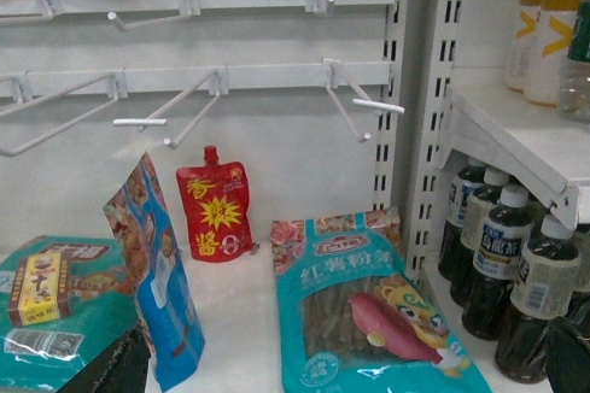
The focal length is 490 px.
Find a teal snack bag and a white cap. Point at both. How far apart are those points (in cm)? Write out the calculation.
Teal snack bag: at (371, 352), depth ≈ 50.2 cm
White cap: at (550, 228), depth ≈ 51.2 cm
Gap across the image ≈ 23.1 cm
Depth gap = 51.2 − 50.2 = 1.0 cm
Straight-line distance = √(gap across the image² + depth gap²) = √(23.1² + 1.0²) = 23.1 cm
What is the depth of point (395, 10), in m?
0.640
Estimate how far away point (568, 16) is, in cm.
51.7
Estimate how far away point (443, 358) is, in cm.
50.3
